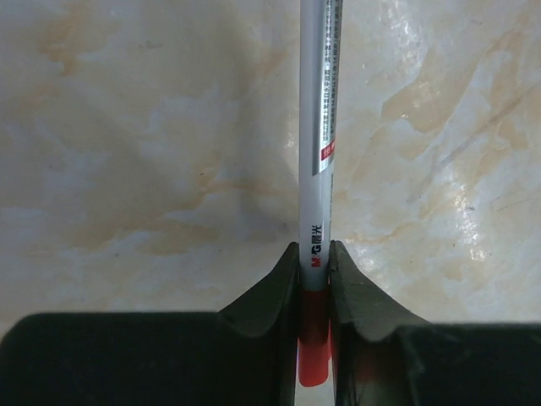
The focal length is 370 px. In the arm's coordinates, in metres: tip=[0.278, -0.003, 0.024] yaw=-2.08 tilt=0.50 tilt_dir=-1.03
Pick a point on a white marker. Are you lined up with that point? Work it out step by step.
White marker: pixel (317, 169)
Spot straight below the gripper: (309, 237)
Gap right in the image ≈ -0.009 m (measured parallel to the ground, though from here the point appears right of the landing spot)
Gap up in the image ≈ 0.047 m
Image right, in the arm's axes = (cos(yaw), sin(yaw)) = (cos(-2.08), sin(-2.08)) = (-0.487, -0.873)
Image up, in the arm's axes = (-sin(yaw), cos(yaw)) = (0.873, -0.487)
Move = gap right × image right + gap up × image up = -0.009 × (-0.487, -0.873) + 0.047 × (0.873, -0.487) = (0.045, -0.015) m
New position = tip + move = (0.278, -0.003) + (0.045, -0.015) = (0.323, -0.018) m
Distance to move = √(0.045² + (-0.015)²) = 0.047 m
Lined up (within 0.02 m)? 0.047 ≥ 0.02, so no
